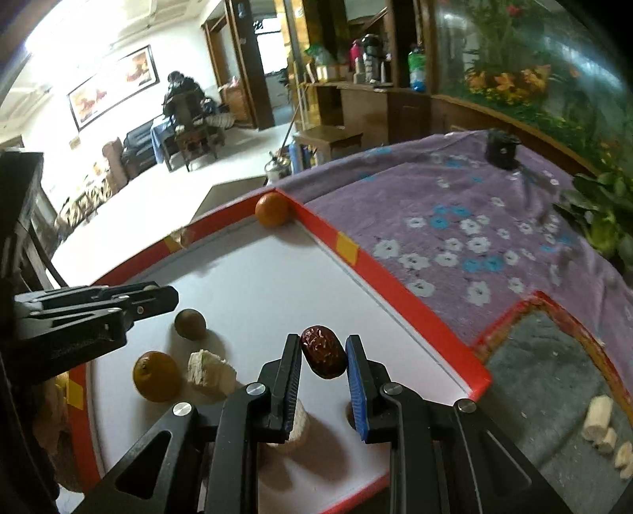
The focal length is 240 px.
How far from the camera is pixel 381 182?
11.28 inches

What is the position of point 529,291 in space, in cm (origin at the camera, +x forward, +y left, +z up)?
(15.9, -18.9, -0.9)

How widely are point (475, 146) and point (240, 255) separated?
47.2 centimetres

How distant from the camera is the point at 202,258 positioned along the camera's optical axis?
0.219m

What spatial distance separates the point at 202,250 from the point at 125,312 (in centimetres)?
13.7

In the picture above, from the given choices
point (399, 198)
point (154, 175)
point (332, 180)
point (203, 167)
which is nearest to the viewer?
point (399, 198)

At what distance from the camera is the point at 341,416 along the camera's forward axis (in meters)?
0.119

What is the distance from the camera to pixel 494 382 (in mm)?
119

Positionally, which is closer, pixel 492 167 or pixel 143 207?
pixel 492 167

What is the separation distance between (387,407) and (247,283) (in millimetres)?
152

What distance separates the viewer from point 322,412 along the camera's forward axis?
12.2cm

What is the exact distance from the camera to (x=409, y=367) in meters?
0.135

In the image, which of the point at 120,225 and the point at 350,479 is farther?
the point at 120,225

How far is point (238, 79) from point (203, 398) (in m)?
4.033

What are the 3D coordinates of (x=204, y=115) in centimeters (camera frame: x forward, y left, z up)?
(214.1, 135.2, 194.6)

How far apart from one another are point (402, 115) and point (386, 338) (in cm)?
143.0

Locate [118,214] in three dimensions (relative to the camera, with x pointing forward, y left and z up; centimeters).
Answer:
(213.0, 243.8, 80.5)

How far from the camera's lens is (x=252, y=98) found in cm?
266.8

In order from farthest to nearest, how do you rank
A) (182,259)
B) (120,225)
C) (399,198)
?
1. (120,225)
2. (399,198)
3. (182,259)

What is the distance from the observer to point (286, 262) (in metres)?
0.205

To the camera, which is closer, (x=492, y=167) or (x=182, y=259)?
(x=182, y=259)

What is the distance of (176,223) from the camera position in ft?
5.508
